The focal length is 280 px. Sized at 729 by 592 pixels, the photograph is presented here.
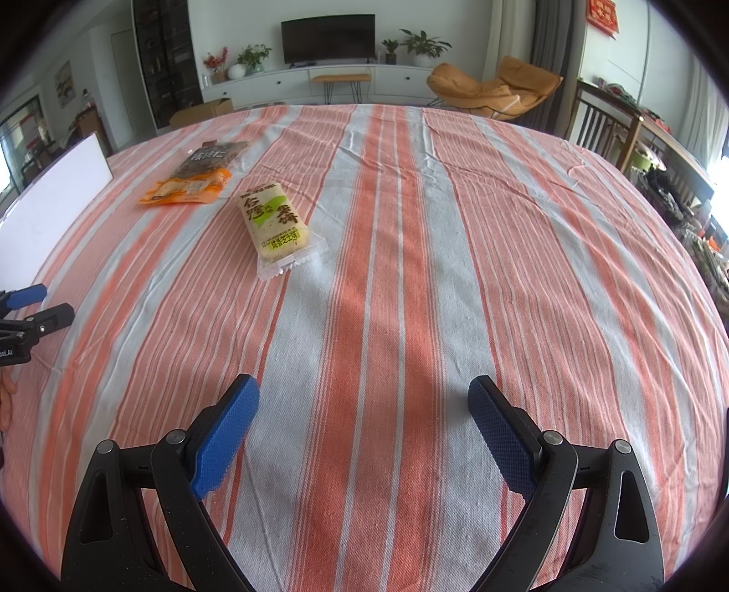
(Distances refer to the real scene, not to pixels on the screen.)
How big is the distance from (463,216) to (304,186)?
0.130 metres

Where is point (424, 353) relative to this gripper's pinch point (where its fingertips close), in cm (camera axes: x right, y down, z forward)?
(3.0, -1.2, 0.2)

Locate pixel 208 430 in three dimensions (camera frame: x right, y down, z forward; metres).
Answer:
(-0.047, 0.039, 0.071)

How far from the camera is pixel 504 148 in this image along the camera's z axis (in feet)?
0.955

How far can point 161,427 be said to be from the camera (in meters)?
0.102

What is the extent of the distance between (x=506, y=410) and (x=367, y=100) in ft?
8.737

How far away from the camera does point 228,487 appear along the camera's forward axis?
0.092 meters

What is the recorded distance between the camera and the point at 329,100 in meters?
2.043

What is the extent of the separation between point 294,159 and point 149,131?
3.684 m

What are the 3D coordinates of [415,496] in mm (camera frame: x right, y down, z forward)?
(23, 80, 94)

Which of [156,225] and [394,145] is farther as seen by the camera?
[394,145]

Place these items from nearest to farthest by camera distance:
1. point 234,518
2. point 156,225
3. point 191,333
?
point 234,518 → point 191,333 → point 156,225

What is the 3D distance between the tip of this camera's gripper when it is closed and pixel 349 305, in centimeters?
4.0

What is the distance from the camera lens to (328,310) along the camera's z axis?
145 mm

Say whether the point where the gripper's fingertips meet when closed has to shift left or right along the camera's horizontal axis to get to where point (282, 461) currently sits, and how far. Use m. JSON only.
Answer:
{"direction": "left", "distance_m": 0.034}

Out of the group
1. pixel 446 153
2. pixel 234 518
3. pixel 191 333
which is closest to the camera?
pixel 234 518

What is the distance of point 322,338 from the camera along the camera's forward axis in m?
0.135

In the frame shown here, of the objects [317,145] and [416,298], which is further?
[317,145]

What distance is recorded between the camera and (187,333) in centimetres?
13.4

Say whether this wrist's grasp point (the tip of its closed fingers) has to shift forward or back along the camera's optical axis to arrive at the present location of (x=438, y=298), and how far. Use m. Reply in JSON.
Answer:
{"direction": "forward", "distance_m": 0.021}

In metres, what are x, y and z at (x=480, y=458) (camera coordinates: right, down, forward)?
(0.053, 0.069, 0.102)

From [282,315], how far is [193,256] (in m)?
0.091

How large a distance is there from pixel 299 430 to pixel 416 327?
0.247ft

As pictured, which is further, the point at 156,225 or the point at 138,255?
the point at 156,225

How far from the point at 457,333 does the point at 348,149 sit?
22.7 cm

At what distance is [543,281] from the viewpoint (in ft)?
0.523

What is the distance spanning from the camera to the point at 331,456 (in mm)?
104
